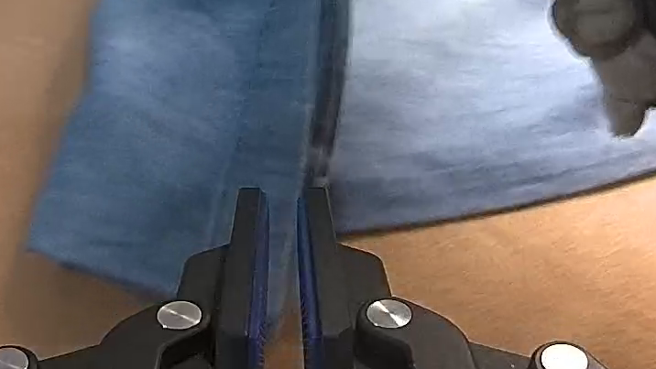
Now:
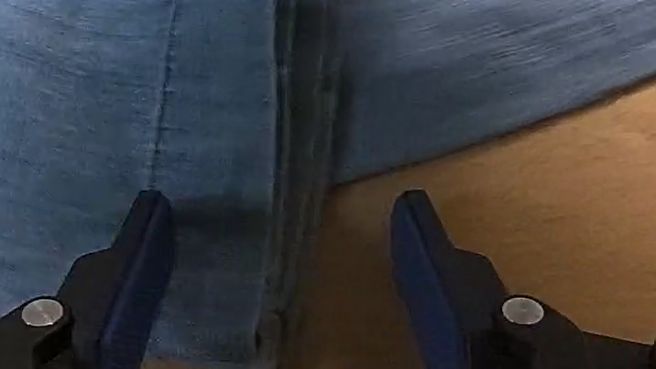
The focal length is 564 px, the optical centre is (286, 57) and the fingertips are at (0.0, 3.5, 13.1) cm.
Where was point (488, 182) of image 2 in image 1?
[400, 249]
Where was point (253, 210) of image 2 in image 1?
[284, 238]
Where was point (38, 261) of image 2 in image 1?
[147, 244]
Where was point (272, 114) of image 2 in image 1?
[299, 186]
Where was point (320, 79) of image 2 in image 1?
[315, 173]
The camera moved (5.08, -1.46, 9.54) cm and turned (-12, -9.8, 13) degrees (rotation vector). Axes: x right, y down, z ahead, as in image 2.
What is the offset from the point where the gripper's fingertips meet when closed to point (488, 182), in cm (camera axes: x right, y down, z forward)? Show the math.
Same point in image 1: (400, 249)
Lens distortion: too large to triangulate
Depth ~ 13.8 cm
Right of the camera ~ 5.3 cm
Down from the camera ~ 3.3 cm
From the fingertips = (right, down, depth) - fingertips = (5.3, 3.3, 13.8) - (0.0, 3.5, 13.1) = (5.3, -0.2, 0.7) cm
Between the fingers? no
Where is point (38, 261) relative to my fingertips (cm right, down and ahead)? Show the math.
Same point in image 1: (147, 244)
Lens distortion: too large to triangulate
Depth ~ 13.0 cm
Right of the camera ~ -6.4 cm
Down from the camera ~ 5.3 cm
From the fingertips = (right, down, depth) - fingertips = (-6.4, 5.3, 13.0) - (0.0, 3.5, 13.1) = (-6.4, 1.8, -0.1) cm
Between the fingers? no
